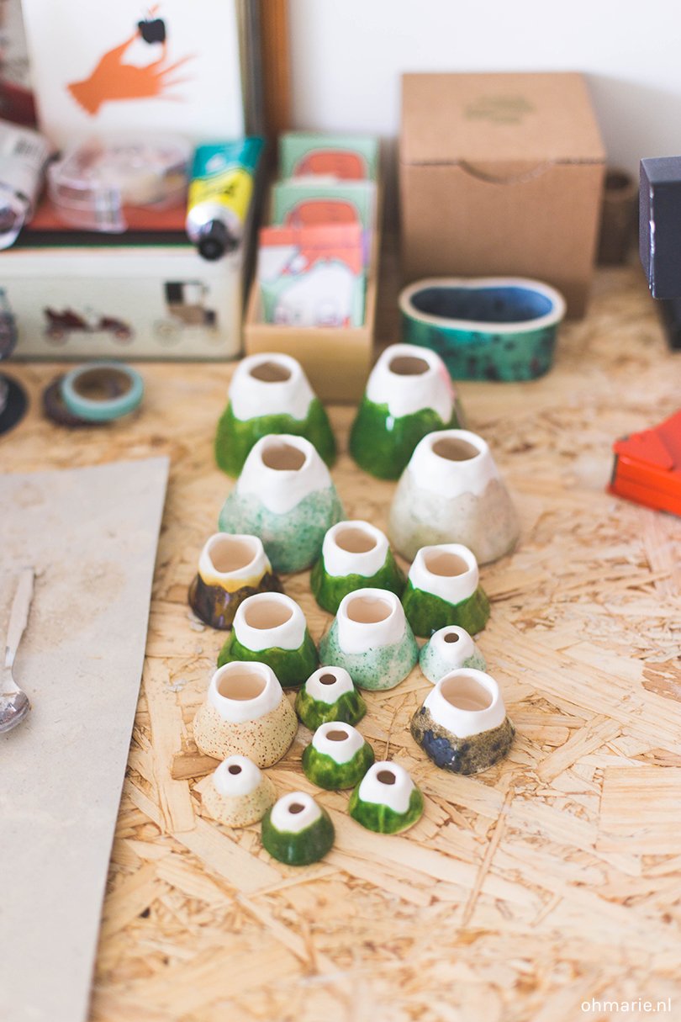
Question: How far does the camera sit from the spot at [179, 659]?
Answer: I'd estimate 95 cm.

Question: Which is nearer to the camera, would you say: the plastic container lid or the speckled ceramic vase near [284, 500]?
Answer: The speckled ceramic vase, it seems.

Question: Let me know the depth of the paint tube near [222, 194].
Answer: Somewhere near 111 cm.

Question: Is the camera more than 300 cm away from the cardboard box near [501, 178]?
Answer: Nope

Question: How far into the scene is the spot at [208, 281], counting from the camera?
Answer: The camera is 113 cm from the spot at [208, 281].

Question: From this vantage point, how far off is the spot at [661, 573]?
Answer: It's 100 cm away.

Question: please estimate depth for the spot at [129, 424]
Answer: Maybe 112 cm.

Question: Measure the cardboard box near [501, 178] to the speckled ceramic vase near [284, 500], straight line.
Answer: Straight line: 31 cm.

